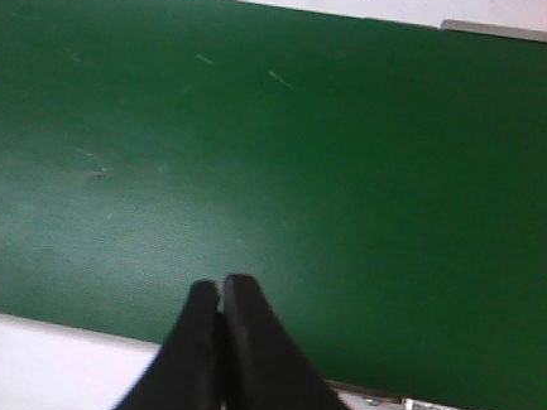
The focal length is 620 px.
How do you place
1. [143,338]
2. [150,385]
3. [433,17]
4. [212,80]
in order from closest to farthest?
[150,385], [143,338], [212,80], [433,17]

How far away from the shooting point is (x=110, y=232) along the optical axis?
241 mm

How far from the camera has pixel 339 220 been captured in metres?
0.246

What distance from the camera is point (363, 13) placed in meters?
0.347

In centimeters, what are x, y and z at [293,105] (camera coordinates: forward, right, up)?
(25.6, 0.8, 4.1)

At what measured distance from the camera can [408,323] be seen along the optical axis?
0.238 meters

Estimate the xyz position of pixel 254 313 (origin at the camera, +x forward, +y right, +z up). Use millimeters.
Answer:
(99, -3, -17)

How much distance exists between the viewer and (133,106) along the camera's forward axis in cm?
25.4

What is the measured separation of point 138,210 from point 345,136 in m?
0.088

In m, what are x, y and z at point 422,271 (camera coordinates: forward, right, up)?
(0.243, 0.056, -0.025)

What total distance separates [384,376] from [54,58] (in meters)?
0.183

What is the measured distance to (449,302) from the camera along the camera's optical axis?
0.240m

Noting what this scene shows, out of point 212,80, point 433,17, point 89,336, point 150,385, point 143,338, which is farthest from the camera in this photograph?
point 433,17

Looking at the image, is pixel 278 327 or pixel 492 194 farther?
pixel 492 194

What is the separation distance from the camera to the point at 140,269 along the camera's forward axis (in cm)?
23.9

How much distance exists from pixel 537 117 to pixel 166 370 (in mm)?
220

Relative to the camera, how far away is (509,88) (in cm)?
26.1

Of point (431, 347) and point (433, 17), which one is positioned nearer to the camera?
point (431, 347)

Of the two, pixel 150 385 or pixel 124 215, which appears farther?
pixel 124 215

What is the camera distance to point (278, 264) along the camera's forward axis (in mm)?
241

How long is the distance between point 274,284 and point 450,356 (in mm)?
67

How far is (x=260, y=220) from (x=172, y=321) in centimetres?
5.1

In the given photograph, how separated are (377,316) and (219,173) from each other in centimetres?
8.1
